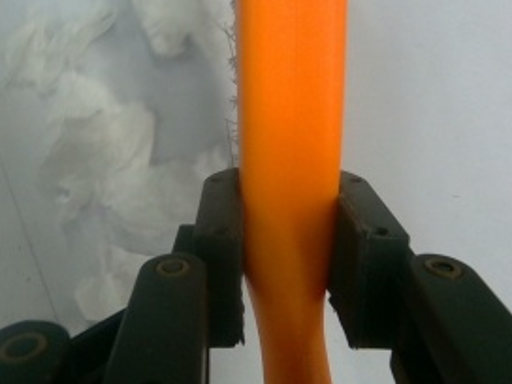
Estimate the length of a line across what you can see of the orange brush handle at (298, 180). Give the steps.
True span ≈ 2.1 cm
Edges: (241, 180), (337, 180)
Span in pixels = 337 − 241 = 96 px
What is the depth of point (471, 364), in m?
0.05
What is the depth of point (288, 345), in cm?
9.4
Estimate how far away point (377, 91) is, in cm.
20.7
